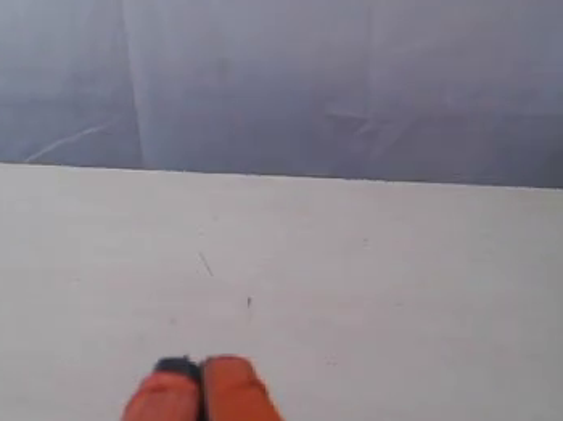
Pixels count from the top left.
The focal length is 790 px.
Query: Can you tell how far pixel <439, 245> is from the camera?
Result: The distance from the camera to pixel <439, 245> comes out to 63.2 centimeters.
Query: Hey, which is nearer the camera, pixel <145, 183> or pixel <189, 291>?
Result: Looking at pixel <145, 183> and pixel <189, 291>, what sits nearer the lens is pixel <189, 291>.
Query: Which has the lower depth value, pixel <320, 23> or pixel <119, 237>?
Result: Between pixel <320, 23> and pixel <119, 237>, the one more in the foreground is pixel <119, 237>.
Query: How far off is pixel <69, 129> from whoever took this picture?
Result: Pixel <69, 129> is at a depth of 87.7 centimeters.
